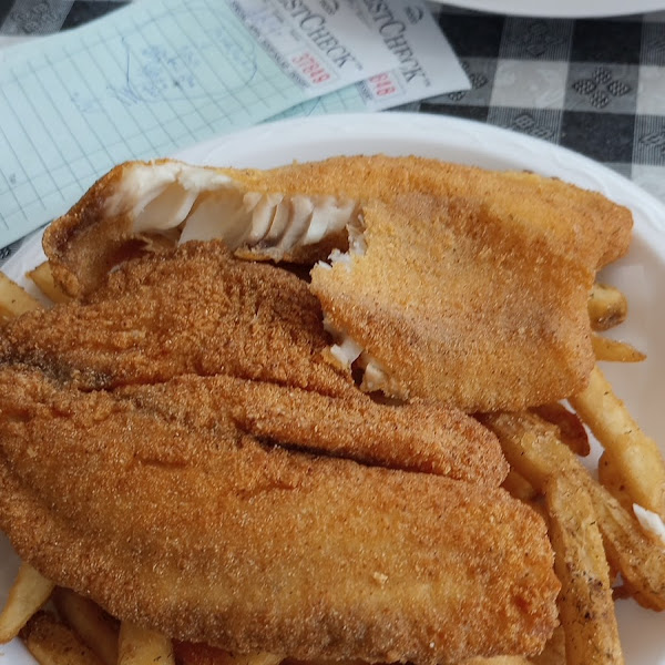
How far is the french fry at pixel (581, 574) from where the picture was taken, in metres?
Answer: The depth is 0.383m.
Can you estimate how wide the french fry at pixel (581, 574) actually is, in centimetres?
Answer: Something like 1.4cm.
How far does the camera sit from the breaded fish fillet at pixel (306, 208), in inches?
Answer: About 16.8in.
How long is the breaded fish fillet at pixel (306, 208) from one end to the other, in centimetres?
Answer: My estimate is 18.3cm.
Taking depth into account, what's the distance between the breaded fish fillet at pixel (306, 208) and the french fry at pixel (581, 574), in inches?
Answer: My estimate is 5.5in.
